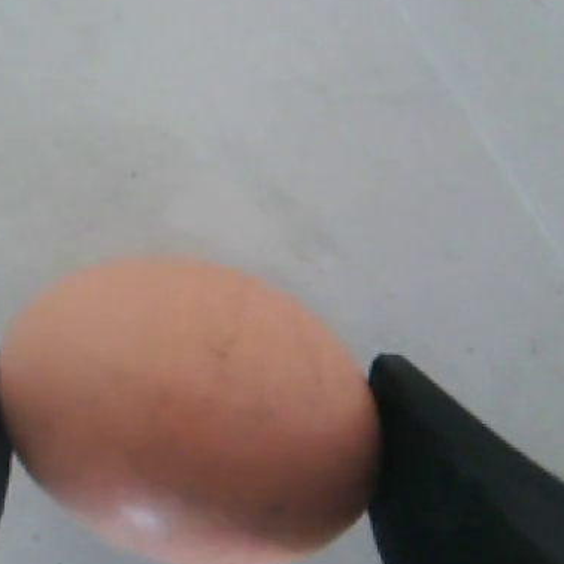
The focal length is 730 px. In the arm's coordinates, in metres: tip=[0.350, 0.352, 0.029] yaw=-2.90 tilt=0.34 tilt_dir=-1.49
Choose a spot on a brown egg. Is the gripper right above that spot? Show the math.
Brown egg: pixel (181, 403)
Going straight down, the gripper lands at: (190, 405)
Offset right in the image ≈ -0.003 m
Offset up in the image ≈ 0.008 m
Image right, in the arm's axes = (cos(yaw), sin(yaw)) = (cos(-2.90), sin(-2.90)) = (-0.971, -0.239)
Image up, in the arm's axes = (-sin(yaw), cos(yaw)) = (0.239, -0.971)
Move = offset right * image right + offset up * image up = -0.003 * (-0.971, -0.239) + 0.008 * (0.239, -0.971) = (0.005, -0.007) m
Target = tip + move = (0.350, 0.352) + (0.005, -0.007) = (0.355, 0.345) m
Distance to move = sqrt(0.005^2 + (-0.007)^2) = 0.009 m
Lined up (within 0.02 m)? 0.009 < 0.02, so yes
